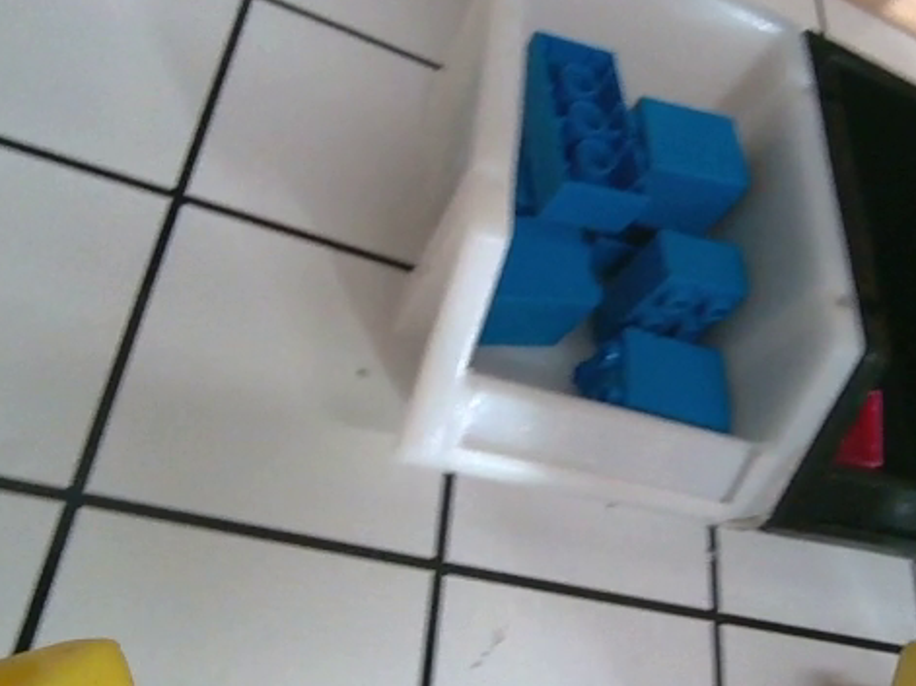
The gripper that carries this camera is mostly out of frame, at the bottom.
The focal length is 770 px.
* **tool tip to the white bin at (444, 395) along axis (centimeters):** 11
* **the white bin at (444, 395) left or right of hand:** left
